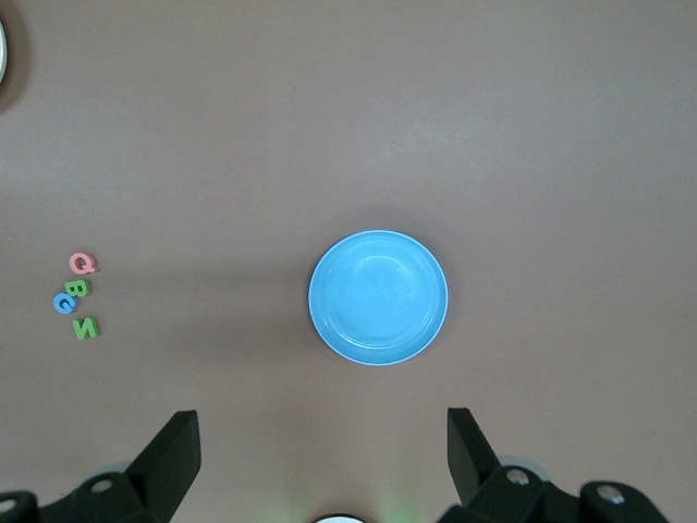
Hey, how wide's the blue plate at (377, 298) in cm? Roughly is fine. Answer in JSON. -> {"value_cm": 20}
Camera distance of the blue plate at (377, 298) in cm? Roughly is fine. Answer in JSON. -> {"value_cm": 61}
